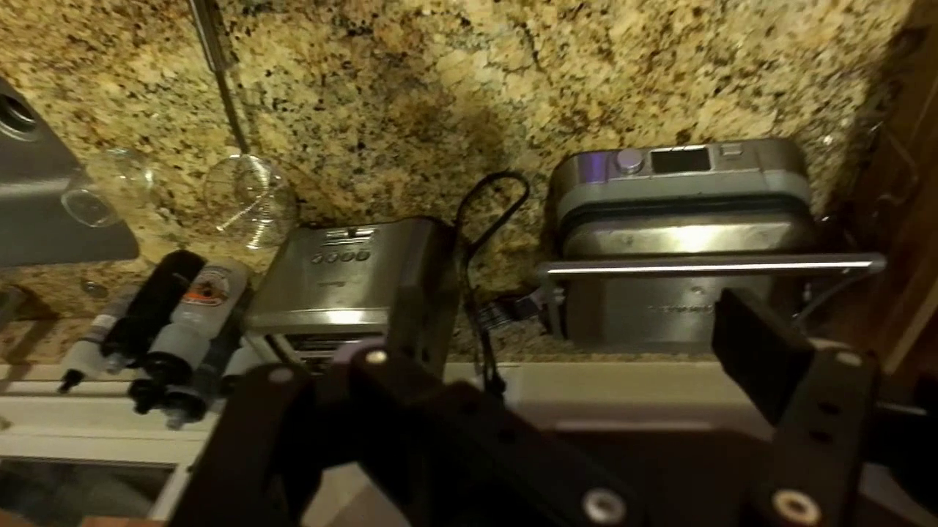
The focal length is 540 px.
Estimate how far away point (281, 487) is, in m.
0.08
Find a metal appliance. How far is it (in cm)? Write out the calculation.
Position in the image: (360, 284)
Edge pixels: (257, 291), (458, 295)
Size in the image = √((458 − 257)² + (295 − 291)²) = 201 px
Actual size ≈ 28.9 cm
Depth = focal length × actual size / size in the image = 540 × 28.9 / 201 = 77.6 cm
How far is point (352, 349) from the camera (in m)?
0.73
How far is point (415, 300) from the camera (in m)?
0.14
